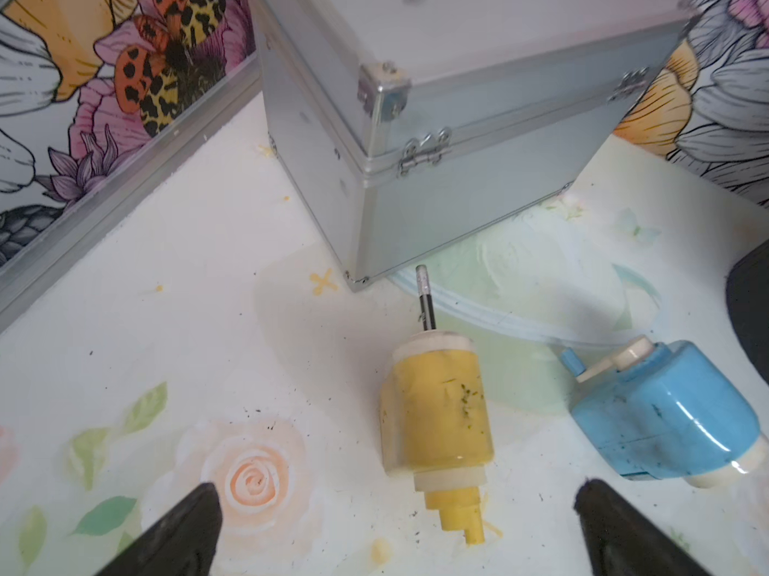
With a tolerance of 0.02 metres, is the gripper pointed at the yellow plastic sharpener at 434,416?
no

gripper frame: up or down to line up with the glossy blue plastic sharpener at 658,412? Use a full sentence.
In the gripper frame, pointing straight at the glossy blue plastic sharpener at 658,412 requires the gripper to move down.

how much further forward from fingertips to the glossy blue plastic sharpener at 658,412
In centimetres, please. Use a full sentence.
Moving straight along its axis, the tool tip reaches the level of the glossy blue plastic sharpener at 658,412 after 9.7 centimetres.

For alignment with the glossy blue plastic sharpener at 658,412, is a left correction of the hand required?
no

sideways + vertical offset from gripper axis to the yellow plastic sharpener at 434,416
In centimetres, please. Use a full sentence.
The in-plane displacement from the gripper axis to the yellow plastic sharpener at 434,416 amounts to 1.3 centimetres to the right and 3.6 centimetres down.

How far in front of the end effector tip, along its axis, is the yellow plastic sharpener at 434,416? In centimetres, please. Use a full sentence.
Projected onto the approach axis, the distance from the fingertips to the yellow plastic sharpener at 434,416 comes to 6.7 centimetres.

